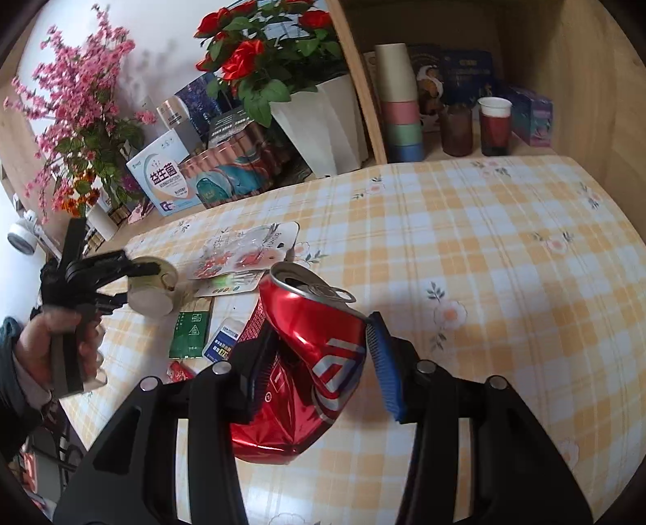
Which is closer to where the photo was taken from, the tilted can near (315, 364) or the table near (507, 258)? The tilted can is closer.
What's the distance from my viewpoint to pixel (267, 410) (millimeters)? It's roughly 93 mm from the lens.
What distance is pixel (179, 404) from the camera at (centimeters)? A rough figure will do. Looks like 6 cm.
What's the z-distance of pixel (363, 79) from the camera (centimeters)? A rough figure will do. The depth is 30 cm.
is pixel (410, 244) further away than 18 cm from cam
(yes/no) Yes
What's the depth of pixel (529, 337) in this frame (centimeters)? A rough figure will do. It's roughly 15 cm from the lens.
